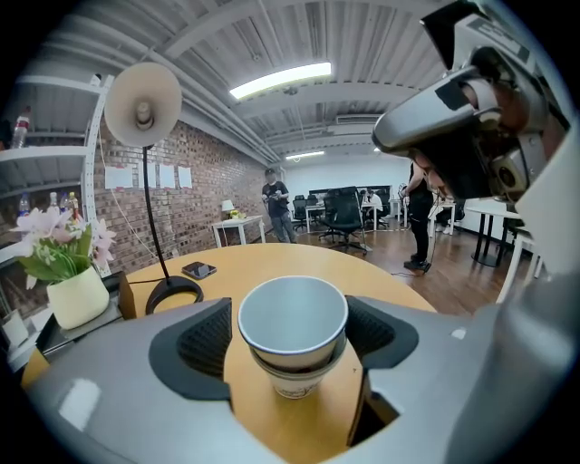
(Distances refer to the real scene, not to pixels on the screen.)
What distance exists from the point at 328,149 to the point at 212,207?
14.074 ft

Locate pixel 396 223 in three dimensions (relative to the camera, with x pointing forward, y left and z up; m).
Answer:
(3.665, -3.410, 0.256)

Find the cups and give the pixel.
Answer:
[293, 328]

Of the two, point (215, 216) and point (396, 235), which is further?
point (396, 235)

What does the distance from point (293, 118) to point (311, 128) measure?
0.544m

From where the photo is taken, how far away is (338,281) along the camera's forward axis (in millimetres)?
300

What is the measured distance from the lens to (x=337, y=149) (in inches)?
166.38

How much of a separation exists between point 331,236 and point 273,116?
10.307 feet

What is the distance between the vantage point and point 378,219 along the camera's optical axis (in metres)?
3.481

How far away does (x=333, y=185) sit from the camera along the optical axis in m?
4.615

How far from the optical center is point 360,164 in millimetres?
4218

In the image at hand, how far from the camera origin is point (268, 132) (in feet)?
10.198

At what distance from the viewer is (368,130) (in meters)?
2.608

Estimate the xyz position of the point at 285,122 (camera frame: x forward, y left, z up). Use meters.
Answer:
(2.747, 0.066, 2.592)

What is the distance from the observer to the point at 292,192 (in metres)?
5.004

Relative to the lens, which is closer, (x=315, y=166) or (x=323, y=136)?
(x=323, y=136)

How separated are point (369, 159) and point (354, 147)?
2.173 ft
